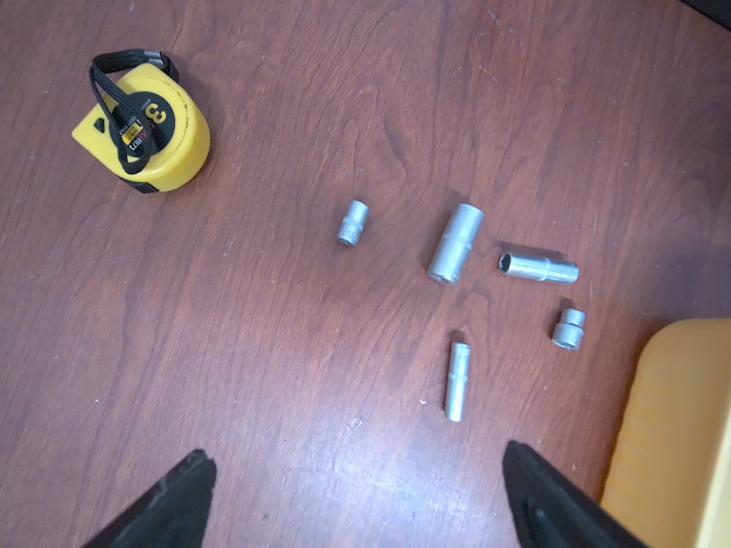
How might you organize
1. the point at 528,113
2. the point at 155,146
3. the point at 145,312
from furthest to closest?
the point at 528,113, the point at 145,312, the point at 155,146

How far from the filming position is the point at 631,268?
0.222 meters

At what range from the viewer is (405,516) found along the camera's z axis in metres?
0.196

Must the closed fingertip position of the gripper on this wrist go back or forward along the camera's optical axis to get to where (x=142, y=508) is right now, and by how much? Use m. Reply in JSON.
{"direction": "back", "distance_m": 0.029}

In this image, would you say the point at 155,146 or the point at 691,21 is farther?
the point at 691,21

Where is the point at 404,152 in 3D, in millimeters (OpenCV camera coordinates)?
(25, -75, 206)

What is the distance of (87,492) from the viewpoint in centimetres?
17.6

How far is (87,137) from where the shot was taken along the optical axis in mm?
161

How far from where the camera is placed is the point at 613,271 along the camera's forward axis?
0.220 meters

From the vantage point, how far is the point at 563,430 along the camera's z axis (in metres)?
0.211

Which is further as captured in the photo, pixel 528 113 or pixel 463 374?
pixel 528 113

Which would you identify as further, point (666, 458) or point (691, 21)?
point (691, 21)

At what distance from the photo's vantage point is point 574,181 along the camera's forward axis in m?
0.220

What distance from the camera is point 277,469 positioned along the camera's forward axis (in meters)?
0.188

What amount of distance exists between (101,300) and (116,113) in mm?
99

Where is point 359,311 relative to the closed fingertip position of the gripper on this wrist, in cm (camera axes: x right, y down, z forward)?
(-0.4, -2.9, 10.4)

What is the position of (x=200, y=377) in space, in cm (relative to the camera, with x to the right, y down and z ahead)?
(-10.1, 5.9, 18.5)

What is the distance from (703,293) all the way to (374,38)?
0.955ft

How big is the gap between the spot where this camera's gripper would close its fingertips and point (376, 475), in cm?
12.2

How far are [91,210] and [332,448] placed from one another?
19.9 cm

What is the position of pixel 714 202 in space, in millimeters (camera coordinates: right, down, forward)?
(259, -50, 231)

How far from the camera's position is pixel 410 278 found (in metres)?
0.203

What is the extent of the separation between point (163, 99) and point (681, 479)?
1.096 feet

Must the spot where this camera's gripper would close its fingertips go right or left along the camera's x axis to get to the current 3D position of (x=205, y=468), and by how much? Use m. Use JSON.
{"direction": "left", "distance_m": 0.044}

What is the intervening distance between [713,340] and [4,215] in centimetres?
41.1

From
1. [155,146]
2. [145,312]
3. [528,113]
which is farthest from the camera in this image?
[528,113]

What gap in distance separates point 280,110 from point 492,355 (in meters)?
0.205
